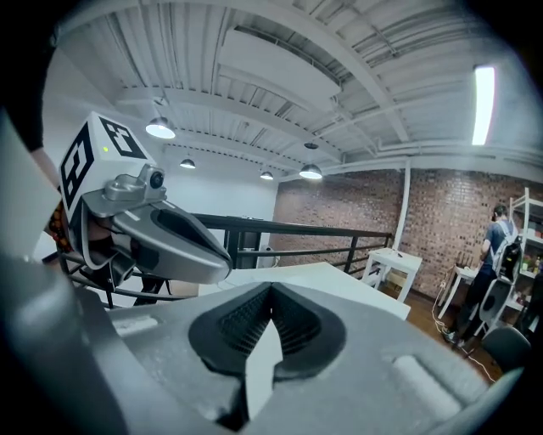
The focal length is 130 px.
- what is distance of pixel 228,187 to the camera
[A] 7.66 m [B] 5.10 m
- B
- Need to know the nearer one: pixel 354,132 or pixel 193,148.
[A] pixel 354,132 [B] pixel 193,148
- A
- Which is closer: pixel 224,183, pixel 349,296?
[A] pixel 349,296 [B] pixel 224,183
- A
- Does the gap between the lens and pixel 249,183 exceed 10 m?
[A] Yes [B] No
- B
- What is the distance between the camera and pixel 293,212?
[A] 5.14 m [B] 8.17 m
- A
